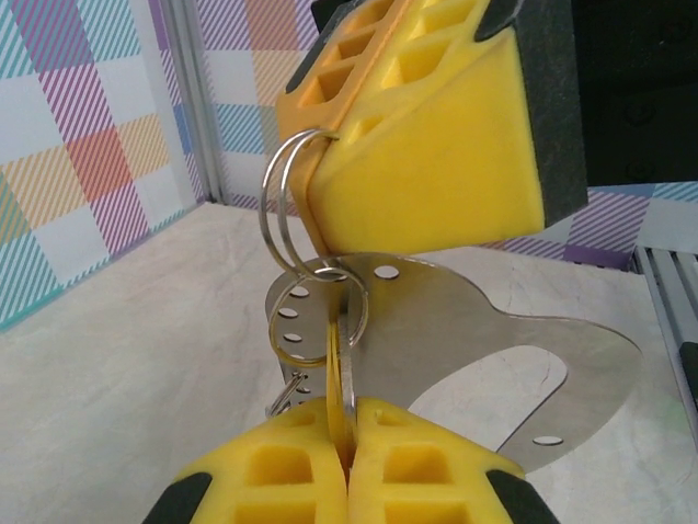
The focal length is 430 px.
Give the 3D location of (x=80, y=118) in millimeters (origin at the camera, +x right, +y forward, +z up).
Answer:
(-373, 588, 199)

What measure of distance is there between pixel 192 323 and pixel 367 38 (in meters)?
0.472

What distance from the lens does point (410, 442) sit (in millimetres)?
72

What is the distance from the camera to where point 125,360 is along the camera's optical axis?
457mm

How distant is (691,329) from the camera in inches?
18.69

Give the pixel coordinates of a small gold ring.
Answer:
[293, 332]

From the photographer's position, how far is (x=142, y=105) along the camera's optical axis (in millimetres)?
684

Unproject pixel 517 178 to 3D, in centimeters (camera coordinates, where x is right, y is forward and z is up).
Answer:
(2.7, 6.8, 1.3)

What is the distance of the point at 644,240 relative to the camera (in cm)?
61.8

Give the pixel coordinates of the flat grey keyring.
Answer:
(481, 311)

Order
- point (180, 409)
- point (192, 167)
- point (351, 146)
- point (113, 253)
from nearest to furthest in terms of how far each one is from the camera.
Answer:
point (351, 146) < point (180, 409) < point (113, 253) < point (192, 167)

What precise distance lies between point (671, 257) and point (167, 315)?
0.678m

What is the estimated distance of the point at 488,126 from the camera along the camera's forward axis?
2.52 inches

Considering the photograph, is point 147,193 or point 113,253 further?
point 147,193

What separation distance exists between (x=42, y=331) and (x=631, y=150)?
59.4 cm

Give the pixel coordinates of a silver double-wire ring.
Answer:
[282,207]

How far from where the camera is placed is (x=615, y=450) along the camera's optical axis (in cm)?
35.5

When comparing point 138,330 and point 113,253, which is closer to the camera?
point 138,330

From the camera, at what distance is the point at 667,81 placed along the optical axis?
0.097 metres

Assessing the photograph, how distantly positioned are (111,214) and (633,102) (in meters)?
0.707
